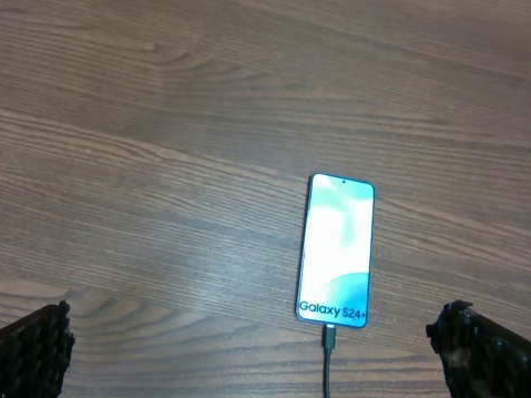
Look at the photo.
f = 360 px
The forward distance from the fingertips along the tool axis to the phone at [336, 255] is 24.6 cm.
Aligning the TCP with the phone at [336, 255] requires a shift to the right.
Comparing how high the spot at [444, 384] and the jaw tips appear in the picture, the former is lower.
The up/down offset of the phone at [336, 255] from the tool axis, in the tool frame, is 14.9 cm down.
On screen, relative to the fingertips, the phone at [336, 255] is higher.
